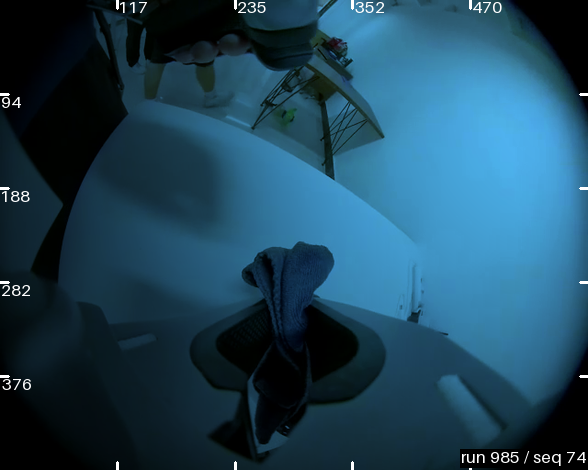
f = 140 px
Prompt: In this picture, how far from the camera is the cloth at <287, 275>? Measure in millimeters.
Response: 86 mm

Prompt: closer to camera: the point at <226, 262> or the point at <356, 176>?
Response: the point at <226, 262>

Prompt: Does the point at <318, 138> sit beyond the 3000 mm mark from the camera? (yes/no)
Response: no

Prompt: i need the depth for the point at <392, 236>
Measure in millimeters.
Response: 444 mm

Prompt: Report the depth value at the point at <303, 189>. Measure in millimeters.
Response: 235 mm

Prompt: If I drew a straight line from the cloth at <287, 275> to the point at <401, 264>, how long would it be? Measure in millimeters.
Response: 603 mm

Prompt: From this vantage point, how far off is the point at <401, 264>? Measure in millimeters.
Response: 468 mm

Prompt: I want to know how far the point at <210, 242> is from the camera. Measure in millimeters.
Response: 145 mm

